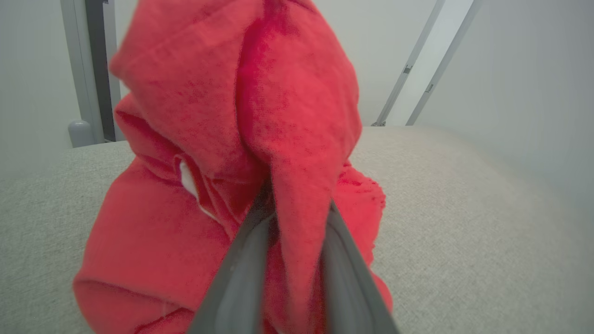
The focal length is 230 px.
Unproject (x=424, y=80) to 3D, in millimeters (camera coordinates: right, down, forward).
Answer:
(558, -367, 966)

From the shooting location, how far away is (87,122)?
0.45 metres

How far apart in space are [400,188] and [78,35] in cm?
58.4

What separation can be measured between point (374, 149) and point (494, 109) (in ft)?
2.07

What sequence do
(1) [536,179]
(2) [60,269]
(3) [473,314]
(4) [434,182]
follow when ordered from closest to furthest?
(2) [60,269] < (3) [473,314] < (4) [434,182] < (1) [536,179]

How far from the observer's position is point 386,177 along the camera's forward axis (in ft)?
1.04

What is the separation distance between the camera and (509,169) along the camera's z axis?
0.50m

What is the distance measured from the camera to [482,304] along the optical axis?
18.1 centimetres

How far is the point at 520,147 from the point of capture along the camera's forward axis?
665 millimetres

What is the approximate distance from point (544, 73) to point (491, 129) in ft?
0.67

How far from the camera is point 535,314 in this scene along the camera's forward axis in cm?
18.2

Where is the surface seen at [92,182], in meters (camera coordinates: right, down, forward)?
(-0.194, 0.016, 0.210)

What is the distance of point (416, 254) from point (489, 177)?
0.34 metres

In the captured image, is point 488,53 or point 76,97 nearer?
point 76,97

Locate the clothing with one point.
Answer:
(185, 200)

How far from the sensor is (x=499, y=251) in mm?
241

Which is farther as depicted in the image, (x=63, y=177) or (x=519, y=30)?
(x=519, y=30)

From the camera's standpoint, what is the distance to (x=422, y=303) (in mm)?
170
